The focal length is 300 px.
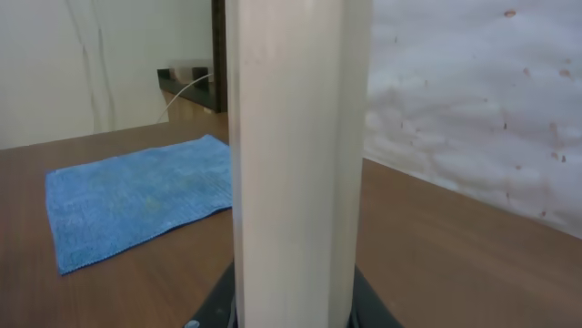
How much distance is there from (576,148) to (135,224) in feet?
1.79

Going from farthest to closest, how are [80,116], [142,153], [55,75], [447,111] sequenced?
[80,116] → [55,75] → [142,153] → [447,111]

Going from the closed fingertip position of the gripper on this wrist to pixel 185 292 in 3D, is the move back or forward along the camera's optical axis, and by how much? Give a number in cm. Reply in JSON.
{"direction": "forward", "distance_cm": 18.3}

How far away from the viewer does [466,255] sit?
330 millimetres

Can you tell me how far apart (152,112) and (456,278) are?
163.7cm

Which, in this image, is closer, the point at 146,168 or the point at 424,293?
the point at 424,293

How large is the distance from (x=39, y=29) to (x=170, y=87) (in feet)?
1.77

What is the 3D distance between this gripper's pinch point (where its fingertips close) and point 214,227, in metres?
0.30

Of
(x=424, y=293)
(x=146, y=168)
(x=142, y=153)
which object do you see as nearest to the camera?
(x=424, y=293)

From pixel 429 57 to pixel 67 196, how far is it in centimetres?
59.0

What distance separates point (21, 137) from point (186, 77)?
2.439 feet

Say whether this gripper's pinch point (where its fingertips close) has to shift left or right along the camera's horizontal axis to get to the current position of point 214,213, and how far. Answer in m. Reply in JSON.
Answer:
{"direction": "left", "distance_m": 0.102}

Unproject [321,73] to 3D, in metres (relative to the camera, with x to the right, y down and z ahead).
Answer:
(0.005, -0.015, 0.049)

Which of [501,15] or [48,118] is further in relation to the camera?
[48,118]

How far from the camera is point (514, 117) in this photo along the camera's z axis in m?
0.39

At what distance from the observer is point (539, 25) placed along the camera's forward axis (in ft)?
1.16

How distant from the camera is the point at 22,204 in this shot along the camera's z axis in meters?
0.43

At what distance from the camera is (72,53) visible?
4.305ft

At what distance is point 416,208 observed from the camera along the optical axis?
418 mm

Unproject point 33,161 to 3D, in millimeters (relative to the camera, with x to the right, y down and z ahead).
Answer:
(-493, -9, 570)

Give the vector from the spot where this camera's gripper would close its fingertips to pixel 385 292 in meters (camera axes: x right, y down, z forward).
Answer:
(0.091, 0.090, 0.183)

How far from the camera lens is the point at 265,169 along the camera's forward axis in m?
0.05

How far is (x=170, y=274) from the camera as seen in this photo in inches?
11.93

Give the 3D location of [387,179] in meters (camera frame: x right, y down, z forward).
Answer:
(0.166, 0.023, 0.499)

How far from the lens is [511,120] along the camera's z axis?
39.1cm

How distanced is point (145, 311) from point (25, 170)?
0.45 meters

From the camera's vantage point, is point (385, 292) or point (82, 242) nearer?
point (385, 292)
